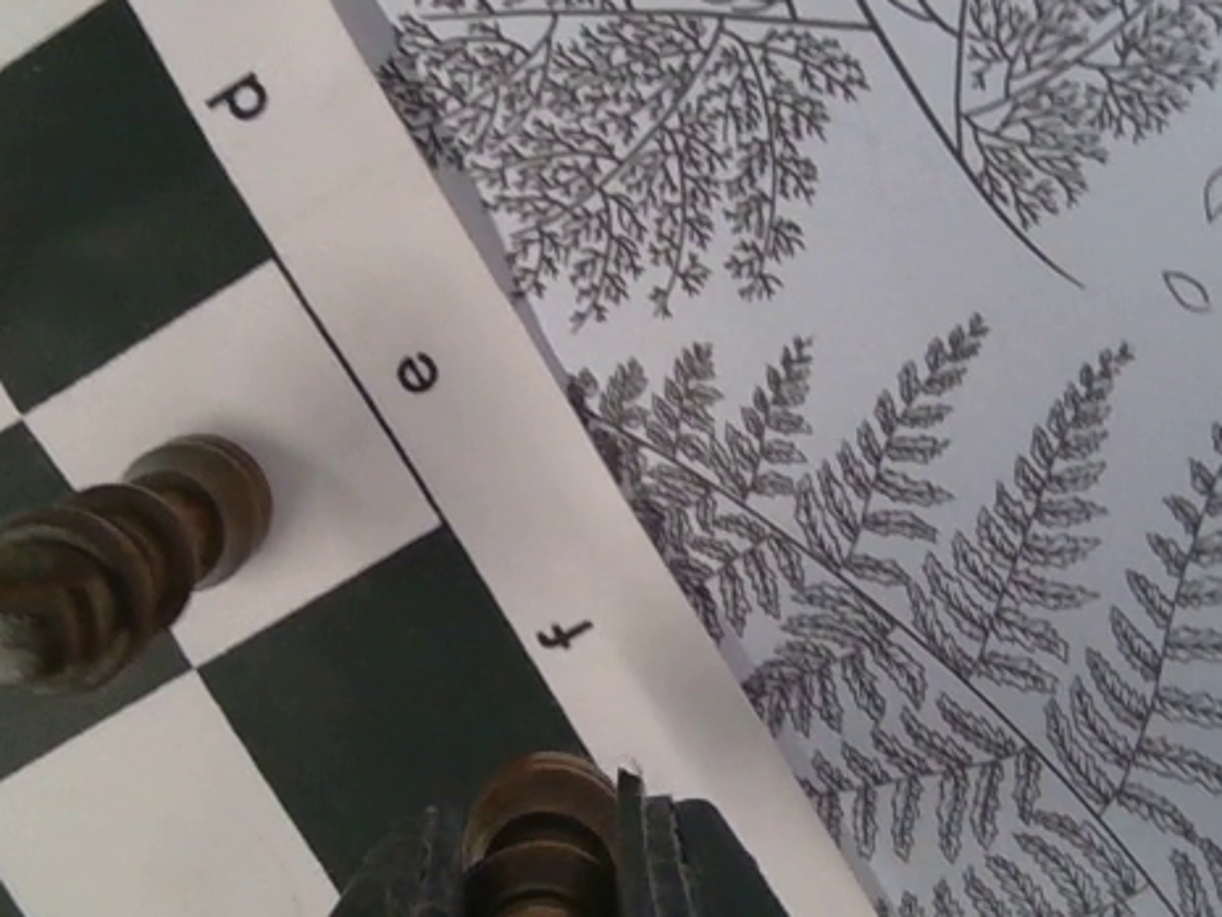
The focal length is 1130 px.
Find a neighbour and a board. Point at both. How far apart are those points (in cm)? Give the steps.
Neighbour: pixel (103, 579), depth ≈ 9.2 cm
Board: pixel (324, 237), depth ≈ 13.4 cm
Difference across the image ≈ 3.8 cm
Depth difference = 13.4 - 9.2 = 4.2 cm
Distance = sqrt(difference across the image^2 + depth difference^2) = sqrt(3.8^2 + 4.2^2) = 5.7 cm
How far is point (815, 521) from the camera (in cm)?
13.8
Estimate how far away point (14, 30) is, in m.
0.133
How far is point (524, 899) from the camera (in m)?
0.074
